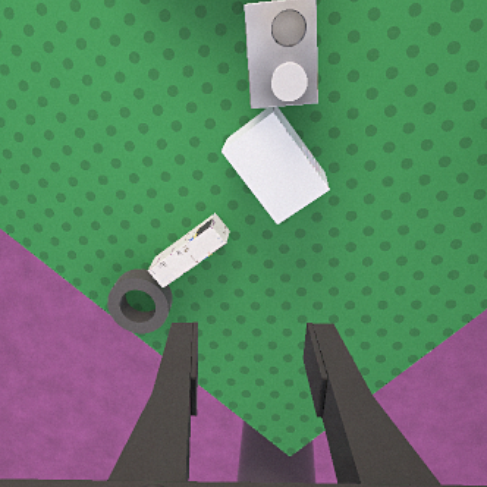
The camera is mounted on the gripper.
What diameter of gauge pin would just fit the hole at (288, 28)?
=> about 2.2cm
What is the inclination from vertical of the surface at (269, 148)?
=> about 90°
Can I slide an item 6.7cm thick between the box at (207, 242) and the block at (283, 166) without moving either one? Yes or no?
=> no
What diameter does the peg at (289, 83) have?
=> about 2.2cm
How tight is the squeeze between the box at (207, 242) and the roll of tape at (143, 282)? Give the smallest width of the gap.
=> about 0.8cm
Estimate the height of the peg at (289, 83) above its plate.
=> about 1.9cm
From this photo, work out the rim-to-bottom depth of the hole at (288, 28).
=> about 3.1cm
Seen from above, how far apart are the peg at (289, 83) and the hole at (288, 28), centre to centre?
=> about 3.0cm
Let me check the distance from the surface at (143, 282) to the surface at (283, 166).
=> about 15.9cm
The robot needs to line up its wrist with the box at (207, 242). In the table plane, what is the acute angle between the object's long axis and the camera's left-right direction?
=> about 38°
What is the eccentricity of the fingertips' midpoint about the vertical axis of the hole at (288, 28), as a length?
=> about 6.3cm
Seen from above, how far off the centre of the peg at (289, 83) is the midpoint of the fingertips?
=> about 3.3cm
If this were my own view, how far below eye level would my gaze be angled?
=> about 68°
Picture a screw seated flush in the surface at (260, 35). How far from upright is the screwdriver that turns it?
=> about 0°
